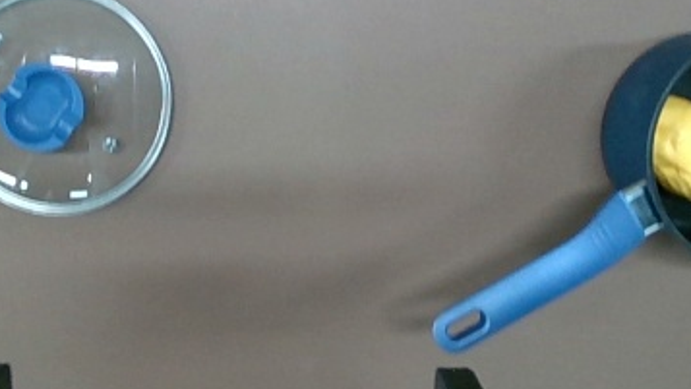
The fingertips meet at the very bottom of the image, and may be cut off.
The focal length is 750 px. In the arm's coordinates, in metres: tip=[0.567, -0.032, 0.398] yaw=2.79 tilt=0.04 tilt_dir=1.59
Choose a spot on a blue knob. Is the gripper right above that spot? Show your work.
Blue knob: pixel (41, 107)
Where the gripper would land: (252, 117)
Offset right in the picture ≈ -0.143 m
Offset up in the picture ≈ 0.018 m
Picture right, in the arm's axes = (cos(yaw), sin(yaw)) = (cos(2.79), sin(2.79)) = (-0.939, 0.344)
Picture up, in the arm's axes = (-sin(yaw), cos(yaw)) = (-0.344, -0.939)
Move = offset right * picture right + offset up * picture up = -0.143 * (-0.939, 0.344) + 0.018 * (-0.344, -0.939) = (0.128, -0.066) m
New position = tip + move = (0.567, -0.032) + (0.128, -0.066) = (0.695, -0.098) m
Length of the move = sqrt(0.128^2 + (-0.066)^2) = 0.144 m
Lined up (within 0.02 m)? 0.144 >= 0.02, so no
